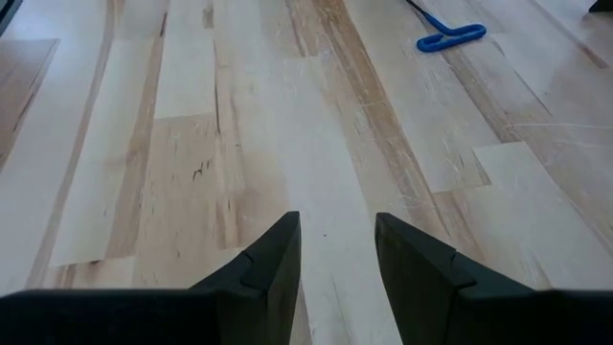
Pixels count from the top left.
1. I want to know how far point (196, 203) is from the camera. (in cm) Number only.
18.9
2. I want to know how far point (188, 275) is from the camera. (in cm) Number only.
16.4
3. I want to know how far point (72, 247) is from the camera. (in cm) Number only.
17.0
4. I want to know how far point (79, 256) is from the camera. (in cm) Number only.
16.8
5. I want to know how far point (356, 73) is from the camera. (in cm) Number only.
26.4
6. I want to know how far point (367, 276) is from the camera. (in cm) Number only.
16.8
